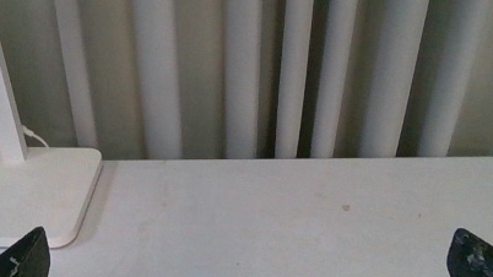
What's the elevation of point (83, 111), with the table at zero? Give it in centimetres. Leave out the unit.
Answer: 4.5
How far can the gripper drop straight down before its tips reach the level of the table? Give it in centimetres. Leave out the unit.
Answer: 26.1
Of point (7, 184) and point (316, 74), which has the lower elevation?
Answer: point (7, 184)
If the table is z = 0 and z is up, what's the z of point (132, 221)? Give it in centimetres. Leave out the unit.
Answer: 0.0
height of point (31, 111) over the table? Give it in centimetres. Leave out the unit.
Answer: 3.2
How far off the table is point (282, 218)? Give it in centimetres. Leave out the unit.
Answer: 0.0
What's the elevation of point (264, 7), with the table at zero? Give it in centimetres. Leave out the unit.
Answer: 17.2
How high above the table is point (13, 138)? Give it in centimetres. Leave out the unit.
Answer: 5.0
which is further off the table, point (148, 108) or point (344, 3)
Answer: point (344, 3)
